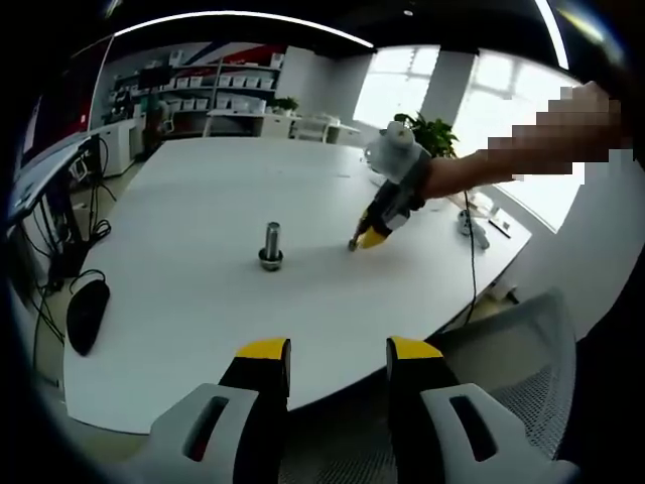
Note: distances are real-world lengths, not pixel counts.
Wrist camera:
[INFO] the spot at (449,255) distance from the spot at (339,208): 30.1 cm
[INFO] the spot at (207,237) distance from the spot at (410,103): 357.0 cm
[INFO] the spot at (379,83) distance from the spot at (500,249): 391.8 cm
